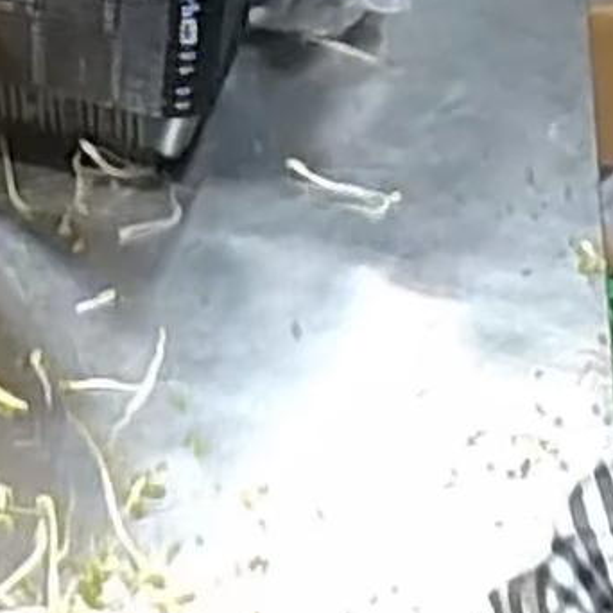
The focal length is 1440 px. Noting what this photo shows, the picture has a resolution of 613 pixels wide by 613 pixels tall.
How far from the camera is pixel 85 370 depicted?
74.8 centimetres

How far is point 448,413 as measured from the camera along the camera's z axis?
753 mm

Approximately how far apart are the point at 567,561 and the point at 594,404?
39.2cm

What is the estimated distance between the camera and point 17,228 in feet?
2.696

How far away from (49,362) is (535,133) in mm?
385

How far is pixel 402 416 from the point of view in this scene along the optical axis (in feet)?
2.461

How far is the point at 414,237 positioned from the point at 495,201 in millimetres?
68

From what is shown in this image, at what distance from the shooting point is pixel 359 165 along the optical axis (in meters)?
0.898

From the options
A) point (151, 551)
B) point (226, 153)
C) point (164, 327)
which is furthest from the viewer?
point (226, 153)

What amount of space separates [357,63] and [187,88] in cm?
21.3

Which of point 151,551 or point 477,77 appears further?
point 477,77

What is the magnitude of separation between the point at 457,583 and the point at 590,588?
0.305 m

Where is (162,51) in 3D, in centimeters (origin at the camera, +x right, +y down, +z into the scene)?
(-7.9, -13.9, 78.2)

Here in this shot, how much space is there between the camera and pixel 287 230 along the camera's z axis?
0.858 metres

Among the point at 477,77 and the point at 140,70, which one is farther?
the point at 477,77

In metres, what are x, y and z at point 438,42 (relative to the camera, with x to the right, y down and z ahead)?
(0.091, -0.183, 0.997)

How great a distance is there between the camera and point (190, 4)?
2.484ft

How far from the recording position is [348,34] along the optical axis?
3.220ft

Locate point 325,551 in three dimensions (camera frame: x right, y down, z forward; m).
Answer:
(0.009, 0.117, 0.686)

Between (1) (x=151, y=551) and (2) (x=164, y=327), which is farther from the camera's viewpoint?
(2) (x=164, y=327)

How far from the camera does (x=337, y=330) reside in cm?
78.3

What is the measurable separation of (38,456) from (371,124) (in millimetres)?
344

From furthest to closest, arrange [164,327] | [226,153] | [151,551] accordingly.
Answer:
[226,153], [164,327], [151,551]
